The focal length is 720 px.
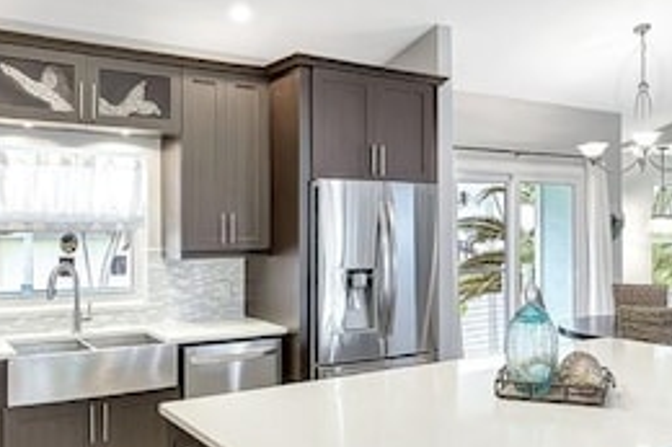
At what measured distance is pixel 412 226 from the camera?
437cm

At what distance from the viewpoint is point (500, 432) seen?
1883 millimetres

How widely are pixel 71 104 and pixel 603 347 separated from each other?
289 cm

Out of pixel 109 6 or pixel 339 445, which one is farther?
pixel 109 6

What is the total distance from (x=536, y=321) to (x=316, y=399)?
0.74m

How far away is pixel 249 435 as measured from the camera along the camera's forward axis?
1923 millimetres

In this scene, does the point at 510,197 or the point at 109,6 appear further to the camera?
the point at 510,197

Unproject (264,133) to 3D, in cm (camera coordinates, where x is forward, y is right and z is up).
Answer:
(439, -41, 54)

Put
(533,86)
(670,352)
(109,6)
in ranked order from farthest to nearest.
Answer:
(533,86) > (109,6) > (670,352)

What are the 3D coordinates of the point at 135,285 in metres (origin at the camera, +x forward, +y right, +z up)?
(4.35, -1.16, -0.37)

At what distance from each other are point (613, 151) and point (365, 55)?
3.10 metres

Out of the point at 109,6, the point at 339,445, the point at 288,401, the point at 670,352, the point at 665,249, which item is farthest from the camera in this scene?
the point at 665,249

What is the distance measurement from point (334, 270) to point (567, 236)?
10.4 ft

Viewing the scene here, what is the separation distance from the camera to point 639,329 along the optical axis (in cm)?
424

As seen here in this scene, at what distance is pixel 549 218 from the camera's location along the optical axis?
21.0 ft

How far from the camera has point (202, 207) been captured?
13.8ft

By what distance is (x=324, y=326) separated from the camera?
407 cm

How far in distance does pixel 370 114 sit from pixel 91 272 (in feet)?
6.08

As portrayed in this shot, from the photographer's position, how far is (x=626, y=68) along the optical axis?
5.77 metres

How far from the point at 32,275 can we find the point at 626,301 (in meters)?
3.76

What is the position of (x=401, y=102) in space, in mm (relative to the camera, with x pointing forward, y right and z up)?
(4465, 423, 745)

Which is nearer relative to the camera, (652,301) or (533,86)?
(652,301)

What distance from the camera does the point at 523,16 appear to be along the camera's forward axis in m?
4.61
